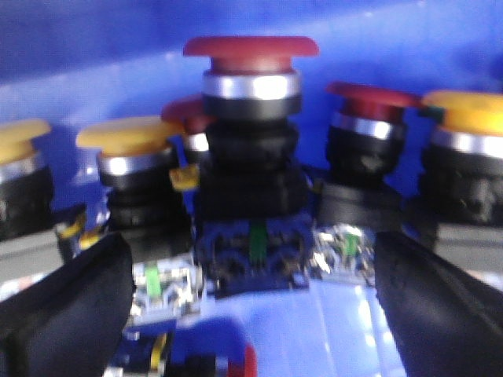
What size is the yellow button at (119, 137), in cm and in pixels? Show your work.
Real span ≈ 3.7 cm
Edges: (76, 142), (182, 130)
Apparent span = √((182 − 76)² + (142 − 130)²) = 107 px
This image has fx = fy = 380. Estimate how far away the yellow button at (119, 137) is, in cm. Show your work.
Distance from the camera = focal length × real span / apparent span = 380 × 3.7 / 107 = 13.1 cm
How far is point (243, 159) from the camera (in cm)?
11.1
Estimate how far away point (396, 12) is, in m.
0.168
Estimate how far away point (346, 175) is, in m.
0.152
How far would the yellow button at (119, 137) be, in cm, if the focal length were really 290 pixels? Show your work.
Distance from the camera = focal length × real span / apparent span = 290 × 3.7 / 107 = 10.0 cm
